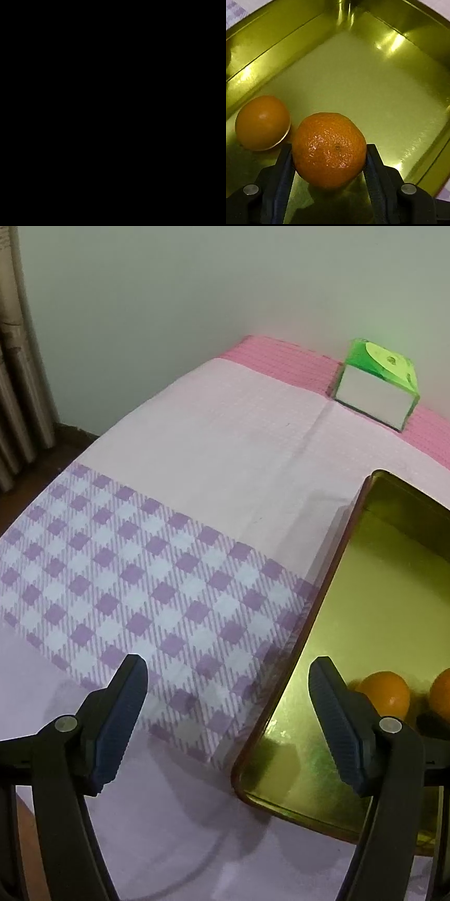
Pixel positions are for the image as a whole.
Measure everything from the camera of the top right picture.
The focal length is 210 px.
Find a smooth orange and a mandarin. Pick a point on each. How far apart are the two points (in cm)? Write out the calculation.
Smooth orange: at (263, 122), depth ≈ 12.8 cm
Mandarin: at (329, 150), depth ≈ 9.6 cm
Gap across the image ≈ 4.3 cm
Depth gap = 12.8 - 9.6 = 3.2 cm
Distance = sqrt(gap across the image^2 + depth gap^2) = sqrt(4.3^2 + 3.2^2) = 5.4 cm
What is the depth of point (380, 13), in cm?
19.5
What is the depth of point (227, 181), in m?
0.140
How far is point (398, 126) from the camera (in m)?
0.156
